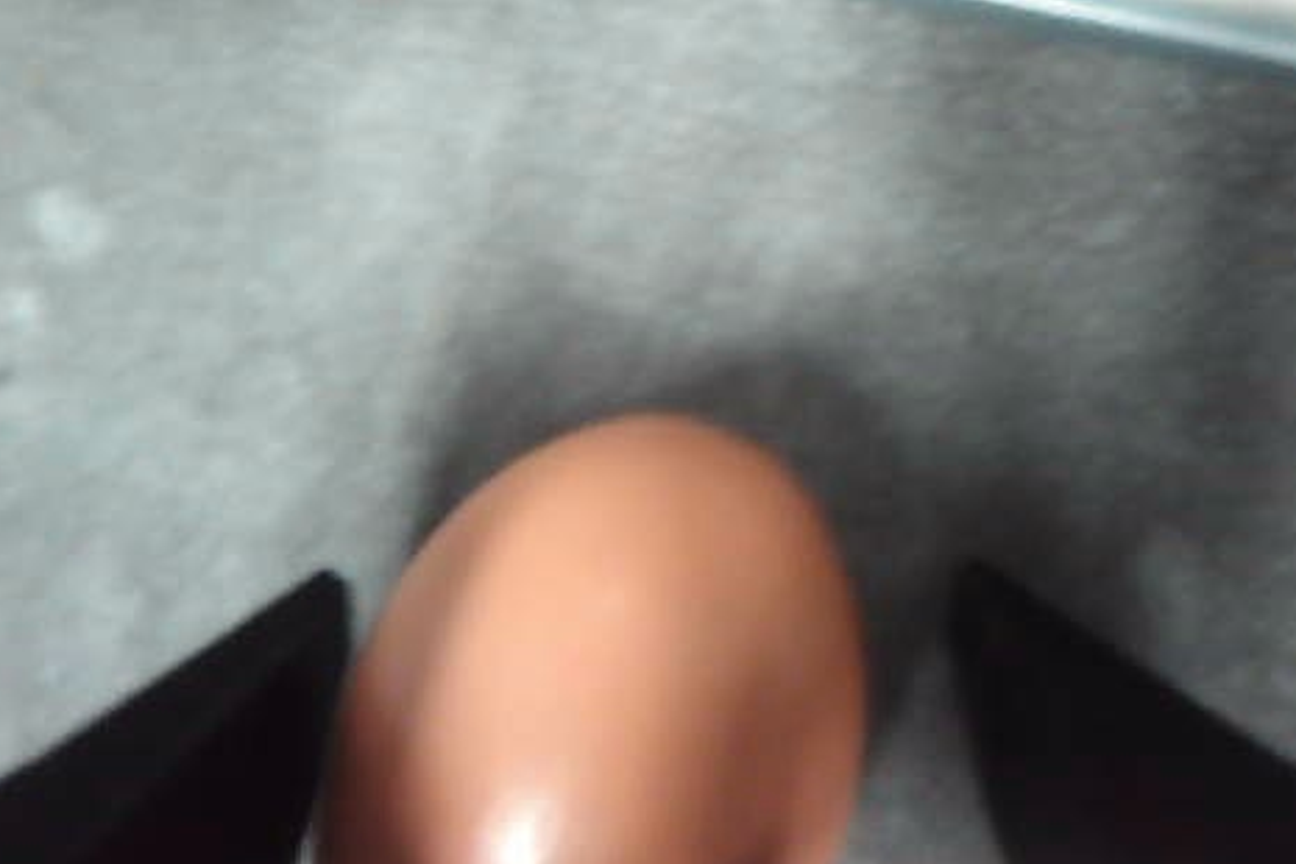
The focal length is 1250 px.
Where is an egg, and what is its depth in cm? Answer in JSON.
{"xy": [603, 734], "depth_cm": 8.9}
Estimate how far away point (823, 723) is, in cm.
9.8
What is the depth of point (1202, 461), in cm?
12.3
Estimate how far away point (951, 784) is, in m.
0.12
